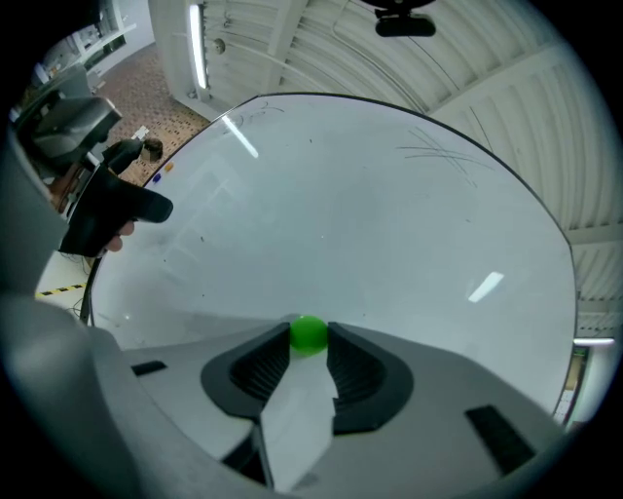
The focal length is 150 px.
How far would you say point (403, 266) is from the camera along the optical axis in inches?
4.68

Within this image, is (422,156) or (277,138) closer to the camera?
(422,156)

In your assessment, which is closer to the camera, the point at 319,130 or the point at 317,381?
the point at 317,381

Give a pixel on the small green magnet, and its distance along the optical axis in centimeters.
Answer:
(310, 333), 10.5 centimeters

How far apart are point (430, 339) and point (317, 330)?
3.89 inches

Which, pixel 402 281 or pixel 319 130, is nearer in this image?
pixel 402 281

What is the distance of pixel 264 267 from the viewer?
132mm

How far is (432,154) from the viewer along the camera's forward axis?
0.566ft

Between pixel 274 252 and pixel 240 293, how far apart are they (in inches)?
1.94

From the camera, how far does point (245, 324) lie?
0.375ft

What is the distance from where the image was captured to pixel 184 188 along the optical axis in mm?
204

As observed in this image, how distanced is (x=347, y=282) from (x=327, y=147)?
0.619 ft

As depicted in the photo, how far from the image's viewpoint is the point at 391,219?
137 millimetres

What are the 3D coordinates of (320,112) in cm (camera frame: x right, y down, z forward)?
(1.8, -28.8, 24.7)

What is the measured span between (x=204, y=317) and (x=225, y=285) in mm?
40

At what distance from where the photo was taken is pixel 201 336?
11.2 centimetres

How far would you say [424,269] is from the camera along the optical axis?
11.5cm

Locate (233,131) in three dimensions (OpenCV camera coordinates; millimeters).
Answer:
(-184, -273, 265)

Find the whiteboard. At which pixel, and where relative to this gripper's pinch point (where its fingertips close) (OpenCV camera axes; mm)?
[390, 213], offset (88, -88, 33)
